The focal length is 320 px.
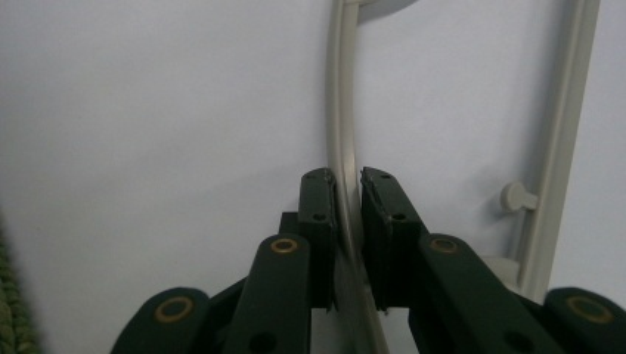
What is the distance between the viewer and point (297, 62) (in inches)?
4.86

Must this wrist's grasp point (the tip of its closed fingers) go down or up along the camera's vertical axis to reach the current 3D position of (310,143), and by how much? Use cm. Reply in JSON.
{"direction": "up", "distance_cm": 1.9}

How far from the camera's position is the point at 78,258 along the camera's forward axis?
0.342ft

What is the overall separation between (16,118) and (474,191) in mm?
166

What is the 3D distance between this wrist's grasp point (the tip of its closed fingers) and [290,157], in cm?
2.3

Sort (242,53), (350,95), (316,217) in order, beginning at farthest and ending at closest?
(242,53), (350,95), (316,217)

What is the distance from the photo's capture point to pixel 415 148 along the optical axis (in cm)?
11.7

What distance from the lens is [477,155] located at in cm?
11.7

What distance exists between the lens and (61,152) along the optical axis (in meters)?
0.11

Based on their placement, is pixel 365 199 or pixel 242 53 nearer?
pixel 365 199

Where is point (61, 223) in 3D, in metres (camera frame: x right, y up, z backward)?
(-0.085, -0.016, -0.107)

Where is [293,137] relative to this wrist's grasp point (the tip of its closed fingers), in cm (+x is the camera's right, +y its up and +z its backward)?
(-1.7, 2.1, -0.3)

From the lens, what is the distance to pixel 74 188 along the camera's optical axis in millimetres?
110

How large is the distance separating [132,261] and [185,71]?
7.1 centimetres

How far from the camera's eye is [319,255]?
73 mm

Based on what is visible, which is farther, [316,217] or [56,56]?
[56,56]

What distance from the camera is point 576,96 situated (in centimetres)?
12.1

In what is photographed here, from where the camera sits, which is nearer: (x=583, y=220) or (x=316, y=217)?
(x=316, y=217)

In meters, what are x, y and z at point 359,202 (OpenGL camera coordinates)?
(0.013, -0.008, -0.092)

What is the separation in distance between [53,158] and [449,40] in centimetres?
15.5

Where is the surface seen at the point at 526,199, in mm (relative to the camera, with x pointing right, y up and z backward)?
(72, -8, -108)

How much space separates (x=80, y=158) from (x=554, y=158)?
169mm

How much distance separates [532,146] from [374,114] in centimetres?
6.0

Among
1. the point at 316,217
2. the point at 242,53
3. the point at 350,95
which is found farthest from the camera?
the point at 242,53

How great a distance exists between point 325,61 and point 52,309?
12.5 cm

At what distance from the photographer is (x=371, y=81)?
122 millimetres

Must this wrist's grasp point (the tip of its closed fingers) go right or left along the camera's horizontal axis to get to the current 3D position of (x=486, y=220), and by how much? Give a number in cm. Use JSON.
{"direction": "right", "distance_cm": 5.1}
